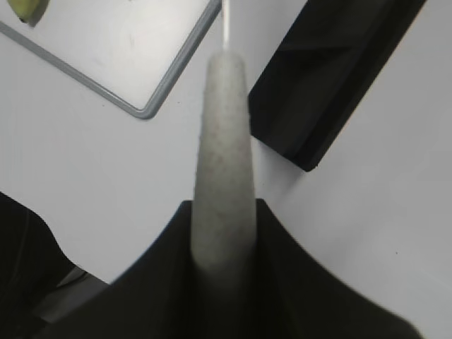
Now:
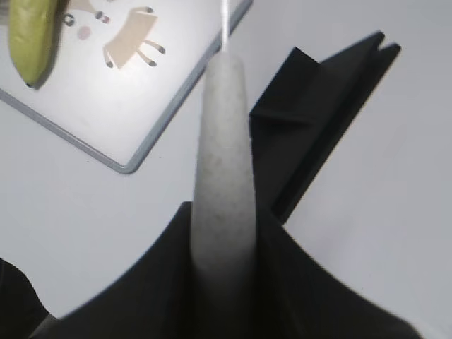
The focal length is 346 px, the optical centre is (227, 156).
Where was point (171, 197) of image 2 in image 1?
[192, 143]
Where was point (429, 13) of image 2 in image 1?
out of view
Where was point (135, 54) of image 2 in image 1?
out of view
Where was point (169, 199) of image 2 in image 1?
[189, 146]
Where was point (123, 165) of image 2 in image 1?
[140, 109]
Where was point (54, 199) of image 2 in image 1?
[71, 145]
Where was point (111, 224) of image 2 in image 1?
[130, 172]
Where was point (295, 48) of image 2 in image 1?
out of view
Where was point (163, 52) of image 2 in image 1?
out of view
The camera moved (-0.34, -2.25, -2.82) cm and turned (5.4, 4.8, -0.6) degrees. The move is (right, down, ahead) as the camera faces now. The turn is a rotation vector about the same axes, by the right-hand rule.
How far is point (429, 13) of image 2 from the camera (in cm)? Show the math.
In image 1: out of view, so can't triangulate
Depth: about 35.7 cm
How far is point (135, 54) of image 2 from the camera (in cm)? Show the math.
In image 1: out of view, so can't triangulate
Depth: about 32.2 cm
